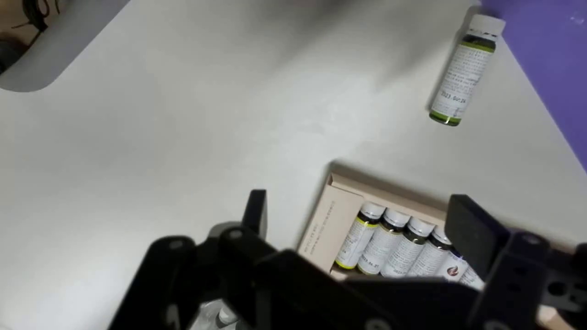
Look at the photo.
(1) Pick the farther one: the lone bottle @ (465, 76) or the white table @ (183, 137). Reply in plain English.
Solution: The white table is more distant.
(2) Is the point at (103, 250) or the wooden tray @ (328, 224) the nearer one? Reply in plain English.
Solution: The closer one is the wooden tray @ (328, 224).
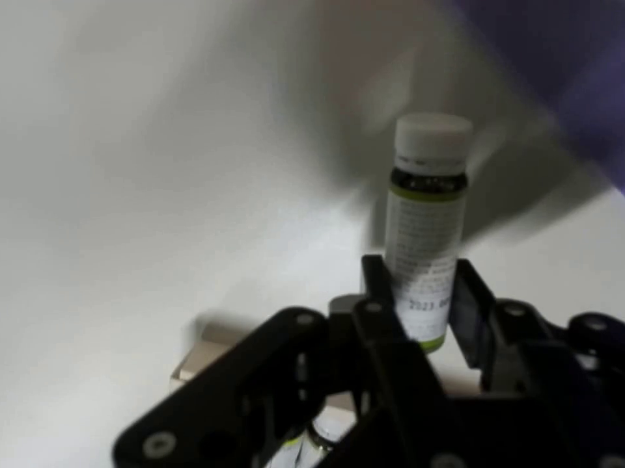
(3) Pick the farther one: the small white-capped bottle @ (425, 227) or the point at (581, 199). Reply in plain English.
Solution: The point at (581, 199) is more distant.
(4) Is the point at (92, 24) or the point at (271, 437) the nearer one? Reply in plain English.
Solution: The closer one is the point at (271, 437).
